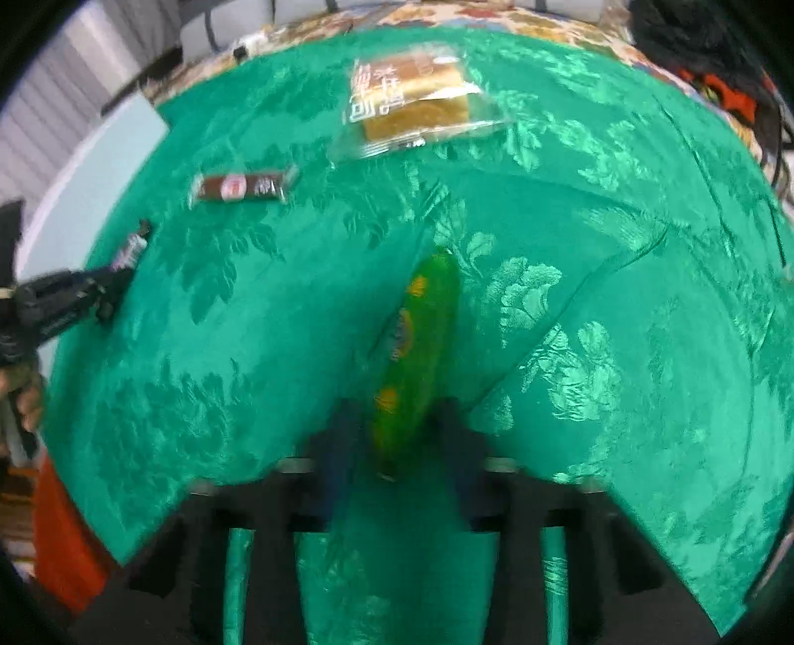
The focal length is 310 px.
Find the depth of the long green snack pack.
=> Around 118mm.
Judging by the image, how wide do you think the long green snack pack is?
=> Around 23mm.
